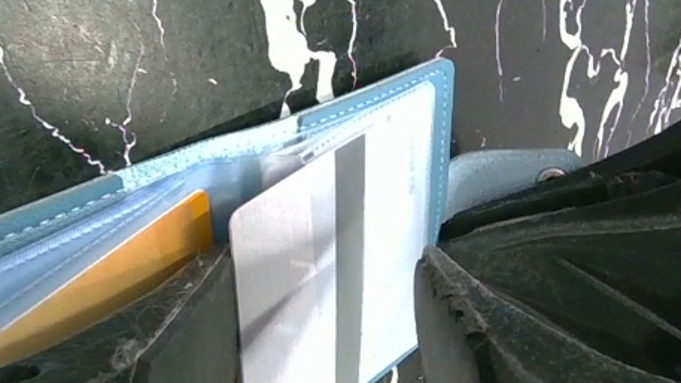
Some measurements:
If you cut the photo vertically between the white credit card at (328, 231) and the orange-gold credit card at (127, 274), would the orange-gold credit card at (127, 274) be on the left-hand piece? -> yes
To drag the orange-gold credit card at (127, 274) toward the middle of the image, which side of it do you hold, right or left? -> right
